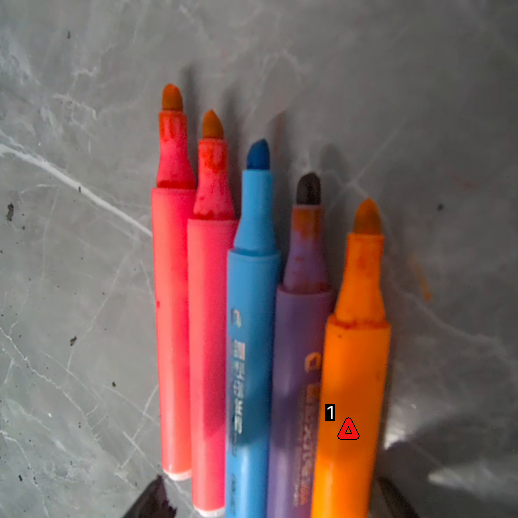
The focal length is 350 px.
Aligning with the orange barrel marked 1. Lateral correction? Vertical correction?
2.1 cm to the right; 2.3 cm up
